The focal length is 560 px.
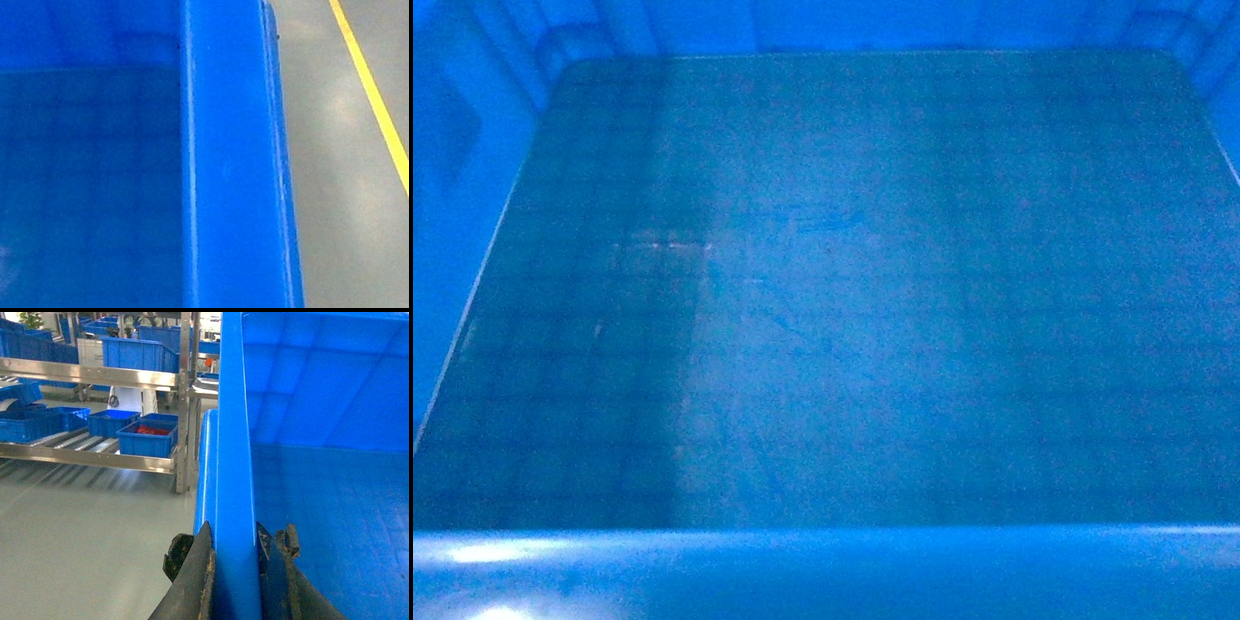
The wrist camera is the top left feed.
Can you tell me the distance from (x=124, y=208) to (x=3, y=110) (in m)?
0.085

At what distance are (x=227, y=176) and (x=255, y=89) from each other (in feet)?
0.059

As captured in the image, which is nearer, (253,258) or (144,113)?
(253,258)

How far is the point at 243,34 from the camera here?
10.6 cm

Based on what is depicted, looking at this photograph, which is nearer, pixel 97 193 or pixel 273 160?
pixel 273 160

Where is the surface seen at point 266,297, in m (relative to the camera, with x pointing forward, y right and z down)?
(0.081, 0.009, 0.021)

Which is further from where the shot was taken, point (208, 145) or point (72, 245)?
point (72, 245)

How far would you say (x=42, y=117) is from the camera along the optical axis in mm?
288

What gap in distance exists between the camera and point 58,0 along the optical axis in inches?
10.15

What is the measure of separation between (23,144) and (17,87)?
0.108 ft

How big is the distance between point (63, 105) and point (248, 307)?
0.752ft

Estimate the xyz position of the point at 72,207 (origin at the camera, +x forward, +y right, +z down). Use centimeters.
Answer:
(26.4, -6.2, 2.5)

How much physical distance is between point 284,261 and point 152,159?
19.7 centimetres

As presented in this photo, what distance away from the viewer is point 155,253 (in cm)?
25.1

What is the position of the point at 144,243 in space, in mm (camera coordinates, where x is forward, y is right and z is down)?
(254, -28, 41)

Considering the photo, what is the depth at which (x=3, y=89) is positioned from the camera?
295 mm

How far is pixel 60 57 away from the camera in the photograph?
29.2 centimetres

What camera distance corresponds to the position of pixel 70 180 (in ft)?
0.890

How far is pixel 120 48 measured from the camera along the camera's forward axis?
0.934 ft

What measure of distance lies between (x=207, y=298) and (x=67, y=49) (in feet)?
0.754

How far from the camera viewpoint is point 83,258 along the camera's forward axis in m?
0.251
